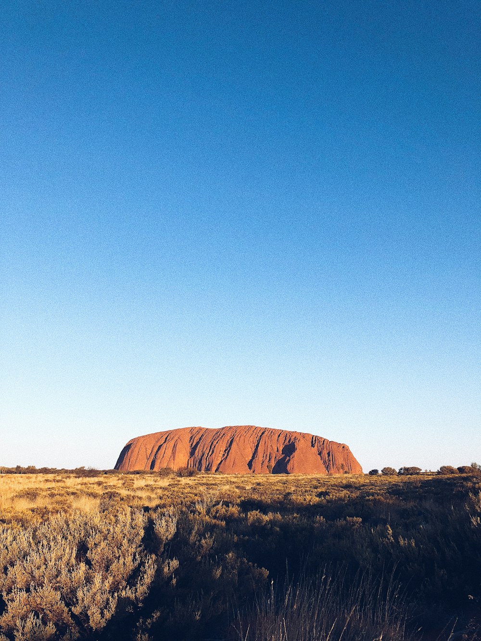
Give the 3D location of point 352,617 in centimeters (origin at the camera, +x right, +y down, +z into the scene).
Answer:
(136, 361, 452)

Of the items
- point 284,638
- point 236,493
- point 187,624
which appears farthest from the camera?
point 236,493

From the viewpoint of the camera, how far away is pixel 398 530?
7.37 metres

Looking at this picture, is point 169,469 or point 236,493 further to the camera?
point 169,469

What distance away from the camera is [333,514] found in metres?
11.2

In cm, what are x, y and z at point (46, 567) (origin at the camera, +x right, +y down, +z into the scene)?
(-273, 348, 525)

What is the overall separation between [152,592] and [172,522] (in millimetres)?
2260

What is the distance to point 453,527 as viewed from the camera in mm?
6879

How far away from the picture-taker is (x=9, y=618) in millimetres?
4344

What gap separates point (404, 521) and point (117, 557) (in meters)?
6.81

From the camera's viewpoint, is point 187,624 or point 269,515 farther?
point 269,515

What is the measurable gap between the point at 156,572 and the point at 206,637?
1132 millimetres

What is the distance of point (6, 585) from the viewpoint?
16.3ft

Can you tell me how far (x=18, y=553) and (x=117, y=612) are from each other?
7.60 feet

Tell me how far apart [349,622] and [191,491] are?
17.4m

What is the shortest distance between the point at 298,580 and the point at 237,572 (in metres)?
1.25

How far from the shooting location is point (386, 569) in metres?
6.16

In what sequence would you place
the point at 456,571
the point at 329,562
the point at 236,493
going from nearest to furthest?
the point at 456,571 < the point at 329,562 < the point at 236,493

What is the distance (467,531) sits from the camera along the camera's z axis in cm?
634

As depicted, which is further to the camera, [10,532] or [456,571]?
[10,532]

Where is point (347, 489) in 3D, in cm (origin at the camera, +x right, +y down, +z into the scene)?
(615, 974, 2152)

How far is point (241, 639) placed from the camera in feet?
13.1

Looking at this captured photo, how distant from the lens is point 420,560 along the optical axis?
5.95 m
